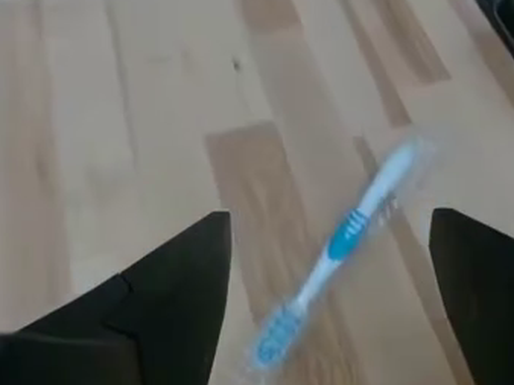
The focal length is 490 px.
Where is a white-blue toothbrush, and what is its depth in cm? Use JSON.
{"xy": [286, 320], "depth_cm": 25.8}
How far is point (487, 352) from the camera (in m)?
0.08
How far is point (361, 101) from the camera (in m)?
0.33
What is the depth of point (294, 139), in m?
0.31
